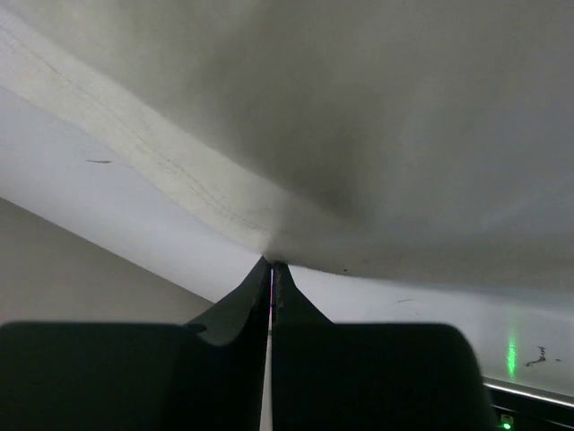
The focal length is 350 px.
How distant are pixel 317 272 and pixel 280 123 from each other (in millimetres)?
90

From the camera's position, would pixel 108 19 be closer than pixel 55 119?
Yes

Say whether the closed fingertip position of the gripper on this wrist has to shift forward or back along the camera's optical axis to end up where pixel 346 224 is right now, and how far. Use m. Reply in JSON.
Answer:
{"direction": "back", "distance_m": 0.051}

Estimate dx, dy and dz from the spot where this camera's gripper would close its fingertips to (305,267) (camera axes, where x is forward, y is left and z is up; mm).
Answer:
(-3, -14, -3)

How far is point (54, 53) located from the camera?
7.6 cm

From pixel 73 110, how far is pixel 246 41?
67 millimetres

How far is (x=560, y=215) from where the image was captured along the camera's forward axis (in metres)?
0.063

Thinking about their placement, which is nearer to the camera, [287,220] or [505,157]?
[505,157]

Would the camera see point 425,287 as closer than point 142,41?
No

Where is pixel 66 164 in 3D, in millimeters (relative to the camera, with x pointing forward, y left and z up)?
(136, 86, 21)

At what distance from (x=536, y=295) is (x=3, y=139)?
19.0 cm

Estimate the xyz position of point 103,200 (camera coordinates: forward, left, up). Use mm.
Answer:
(163, 86, 8)

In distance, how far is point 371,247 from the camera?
0.349ft

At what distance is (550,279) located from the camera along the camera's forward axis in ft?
0.281

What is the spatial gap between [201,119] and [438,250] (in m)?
0.068

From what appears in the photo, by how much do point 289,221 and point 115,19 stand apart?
68 millimetres

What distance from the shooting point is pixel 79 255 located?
0.314 meters

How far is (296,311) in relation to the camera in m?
0.087

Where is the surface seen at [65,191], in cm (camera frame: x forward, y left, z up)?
(17.2, 11.0, 1.3)

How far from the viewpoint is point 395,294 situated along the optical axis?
139 millimetres

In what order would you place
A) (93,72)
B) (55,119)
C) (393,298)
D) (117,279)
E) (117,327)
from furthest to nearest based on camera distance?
1. (117,279)
2. (393,298)
3. (55,119)
4. (93,72)
5. (117,327)

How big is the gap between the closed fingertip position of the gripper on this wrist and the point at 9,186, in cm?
17.2

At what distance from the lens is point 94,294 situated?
1.060ft

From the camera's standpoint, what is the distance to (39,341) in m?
0.033

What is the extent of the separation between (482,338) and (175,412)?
0.154 metres

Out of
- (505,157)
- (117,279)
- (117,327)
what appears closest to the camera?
(117,327)

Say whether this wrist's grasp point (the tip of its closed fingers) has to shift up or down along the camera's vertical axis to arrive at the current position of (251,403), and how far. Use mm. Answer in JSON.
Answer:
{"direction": "down", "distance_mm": 19}
